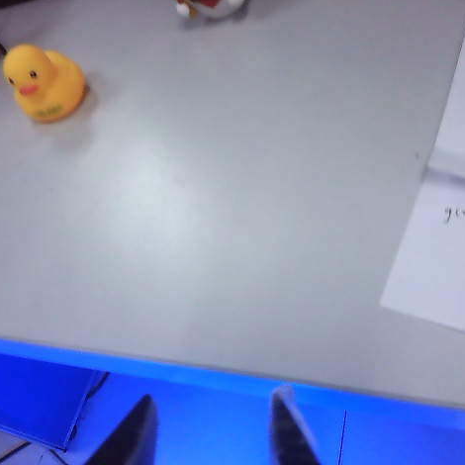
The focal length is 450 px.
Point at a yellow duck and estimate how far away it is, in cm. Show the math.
Position in the image: (46, 79)
Edges: (18, 104), (66, 56)
Span in the image = √((66 − 18)² + (104 − 56)²) = 68 px
True span ≈ 4.2 cm
Depth = focal length × true span ÷ span in the image = 450 × 4.2 ÷ 68 = 27.8 cm
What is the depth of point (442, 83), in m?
0.225
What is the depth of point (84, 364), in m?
0.184
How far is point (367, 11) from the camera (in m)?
0.281
